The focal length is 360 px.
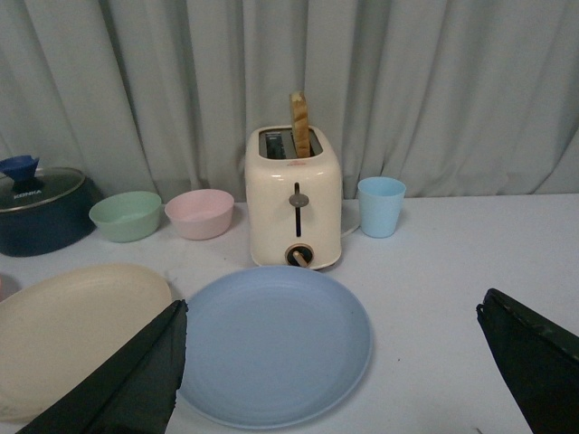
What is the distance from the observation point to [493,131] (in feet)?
2.08

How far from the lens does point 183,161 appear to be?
661mm

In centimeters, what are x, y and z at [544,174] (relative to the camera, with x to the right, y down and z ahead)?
(49.0, -9.0, 68.8)

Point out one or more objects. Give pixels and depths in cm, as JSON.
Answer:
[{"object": "blue plate", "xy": [273, 344], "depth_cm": 41.0}]

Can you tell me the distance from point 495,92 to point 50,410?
0.70 meters

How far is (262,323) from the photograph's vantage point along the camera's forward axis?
0.44 m

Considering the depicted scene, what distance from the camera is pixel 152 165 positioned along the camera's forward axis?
2.179 feet

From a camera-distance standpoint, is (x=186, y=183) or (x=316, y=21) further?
(x=186, y=183)

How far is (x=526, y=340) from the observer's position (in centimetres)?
8.2

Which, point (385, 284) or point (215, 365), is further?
point (385, 284)

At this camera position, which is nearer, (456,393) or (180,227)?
(456,393)

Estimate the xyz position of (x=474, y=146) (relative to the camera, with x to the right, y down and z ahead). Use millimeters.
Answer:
(335, -137, 649)

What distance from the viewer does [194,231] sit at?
59.2 centimetres

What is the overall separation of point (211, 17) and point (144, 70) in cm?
14.0

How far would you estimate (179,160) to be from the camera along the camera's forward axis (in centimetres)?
66.0

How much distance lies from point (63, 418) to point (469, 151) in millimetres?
718

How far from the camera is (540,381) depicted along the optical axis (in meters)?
0.08

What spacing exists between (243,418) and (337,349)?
0.12m
